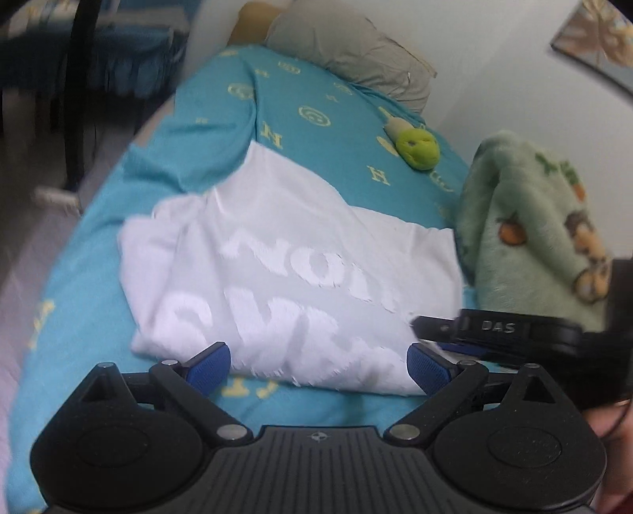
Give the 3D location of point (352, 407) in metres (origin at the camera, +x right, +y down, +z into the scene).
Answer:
(0.027, 0.105, 0.220)

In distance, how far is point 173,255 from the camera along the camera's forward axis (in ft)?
0.672

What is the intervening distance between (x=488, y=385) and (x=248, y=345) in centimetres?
13.9

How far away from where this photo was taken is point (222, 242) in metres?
0.206

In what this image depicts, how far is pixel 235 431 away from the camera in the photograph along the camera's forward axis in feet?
0.200

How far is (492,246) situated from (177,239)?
448 millimetres

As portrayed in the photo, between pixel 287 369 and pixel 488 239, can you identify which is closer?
pixel 287 369

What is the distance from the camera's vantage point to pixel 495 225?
1.403 feet

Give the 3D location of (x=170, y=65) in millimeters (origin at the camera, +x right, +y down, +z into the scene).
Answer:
(-487, -689, 691)

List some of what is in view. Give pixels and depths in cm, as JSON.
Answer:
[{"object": "small green plush toy", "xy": [418, 149], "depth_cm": 67.4}, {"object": "grey pillow", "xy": [348, 51], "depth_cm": 84.9}, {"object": "green blanket", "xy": [534, 229], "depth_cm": 35.5}]

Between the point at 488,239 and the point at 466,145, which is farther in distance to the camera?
the point at 466,145

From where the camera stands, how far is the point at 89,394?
66mm

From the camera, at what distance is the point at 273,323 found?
183 mm

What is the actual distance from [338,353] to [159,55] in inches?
38.42

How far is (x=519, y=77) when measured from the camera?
863 mm

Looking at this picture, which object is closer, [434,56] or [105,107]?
[105,107]

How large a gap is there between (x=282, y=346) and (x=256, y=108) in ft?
1.489

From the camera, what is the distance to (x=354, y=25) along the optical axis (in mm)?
801
